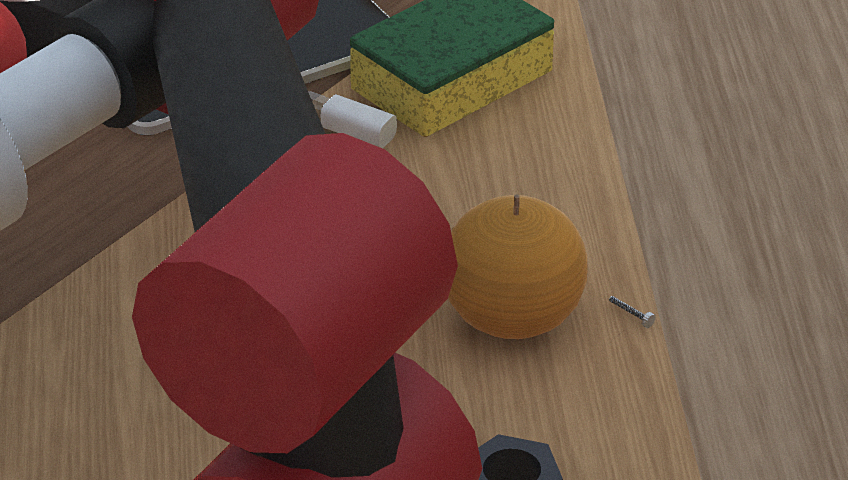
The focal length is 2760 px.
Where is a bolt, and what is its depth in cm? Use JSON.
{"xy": [645, 318], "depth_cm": 126.8}
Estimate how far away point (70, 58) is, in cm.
121.2
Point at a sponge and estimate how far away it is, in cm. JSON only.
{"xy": [450, 58], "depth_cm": 138.4}
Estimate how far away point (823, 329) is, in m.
2.244
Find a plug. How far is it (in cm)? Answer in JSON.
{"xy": [355, 119], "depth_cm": 137.6}
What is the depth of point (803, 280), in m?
2.293
